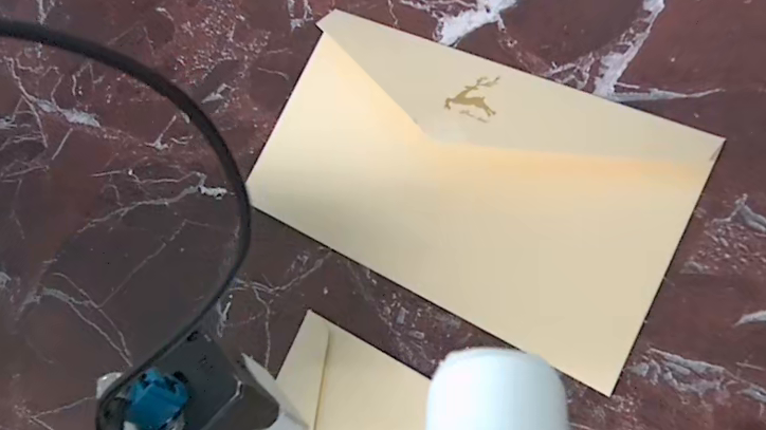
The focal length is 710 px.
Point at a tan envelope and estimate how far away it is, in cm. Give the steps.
Pixel: (509, 191)
Endpoints: (425, 296), (524, 73)
Span in the image = sqrt((524 - 425)**2 + (296 - 73)**2) = 244 px
Actual span ~ 10.7 cm
Depth = focal length * actual span / span in the image = 710 * 10.7 / 244 = 31.1 cm
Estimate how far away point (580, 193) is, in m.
0.31
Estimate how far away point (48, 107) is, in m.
0.46
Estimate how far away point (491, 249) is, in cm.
32.2
